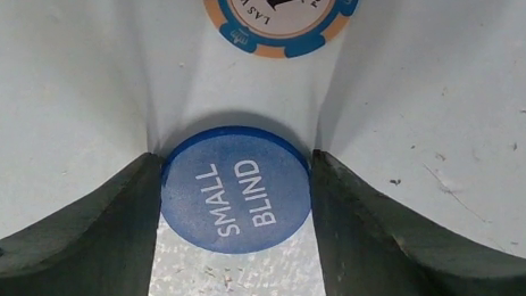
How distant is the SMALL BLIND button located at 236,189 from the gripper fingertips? 10 millimeters
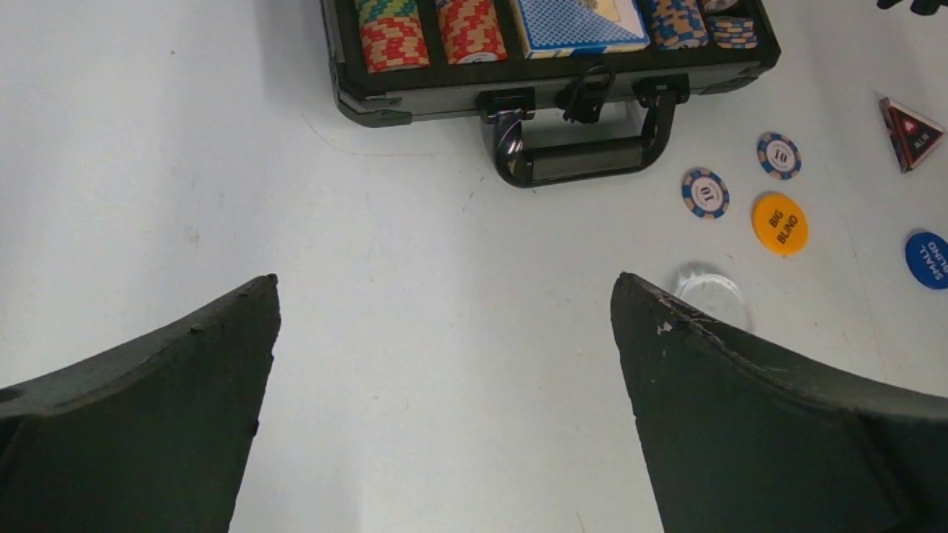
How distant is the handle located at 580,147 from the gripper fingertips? 280 millimeters
